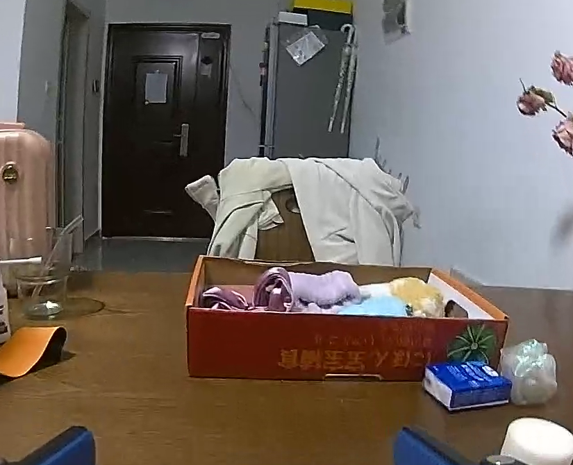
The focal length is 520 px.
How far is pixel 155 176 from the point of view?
4.870 m

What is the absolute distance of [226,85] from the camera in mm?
4828

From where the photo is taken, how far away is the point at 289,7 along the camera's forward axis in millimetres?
3304

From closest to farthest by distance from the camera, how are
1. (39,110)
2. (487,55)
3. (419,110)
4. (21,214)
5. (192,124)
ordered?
1. (21,214)
2. (487,55)
3. (419,110)
4. (39,110)
5. (192,124)

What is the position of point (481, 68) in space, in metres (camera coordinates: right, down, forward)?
(0.670, -0.578, 1.640)

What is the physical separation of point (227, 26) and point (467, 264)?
3.834 metres

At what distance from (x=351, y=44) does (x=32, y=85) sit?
6.550ft

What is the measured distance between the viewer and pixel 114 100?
4699 millimetres

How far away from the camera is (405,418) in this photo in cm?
42.0

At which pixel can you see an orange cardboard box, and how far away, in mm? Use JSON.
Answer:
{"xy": [339, 349], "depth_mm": 480}

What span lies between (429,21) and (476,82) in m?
0.533

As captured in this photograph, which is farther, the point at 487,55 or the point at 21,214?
the point at 487,55

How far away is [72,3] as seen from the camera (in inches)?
135.02

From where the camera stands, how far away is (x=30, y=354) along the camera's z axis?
459 millimetres

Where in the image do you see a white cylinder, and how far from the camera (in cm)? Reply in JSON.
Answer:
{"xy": [541, 447], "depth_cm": 31.8}

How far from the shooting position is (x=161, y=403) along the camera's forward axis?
416 mm

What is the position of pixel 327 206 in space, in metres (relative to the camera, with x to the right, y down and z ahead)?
(0.110, -0.071, 1.393)

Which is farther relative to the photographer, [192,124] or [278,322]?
[192,124]

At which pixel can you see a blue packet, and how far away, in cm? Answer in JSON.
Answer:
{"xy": [468, 385], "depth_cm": 43.8}

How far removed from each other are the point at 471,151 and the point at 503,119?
0.781 ft

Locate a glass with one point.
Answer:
(41,286)
